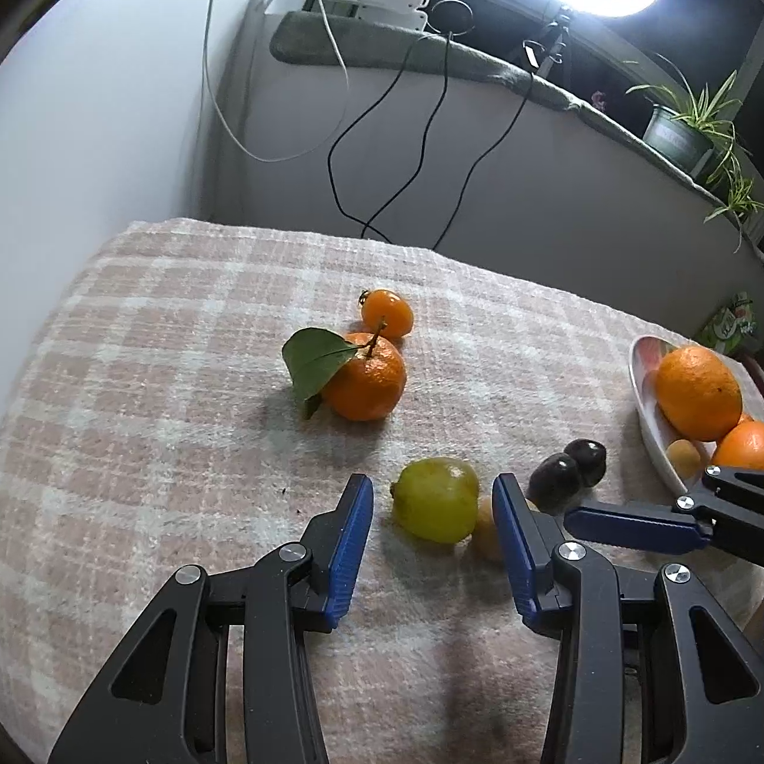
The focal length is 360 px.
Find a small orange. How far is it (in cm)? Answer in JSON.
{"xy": [368, 385], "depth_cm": 14.0}
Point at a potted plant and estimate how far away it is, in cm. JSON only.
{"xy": [688, 130], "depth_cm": 43.6}
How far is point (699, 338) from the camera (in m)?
0.850
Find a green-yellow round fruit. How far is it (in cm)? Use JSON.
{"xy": [436, 491], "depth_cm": 12.3}
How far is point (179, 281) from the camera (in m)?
0.166
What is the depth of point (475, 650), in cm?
10.7
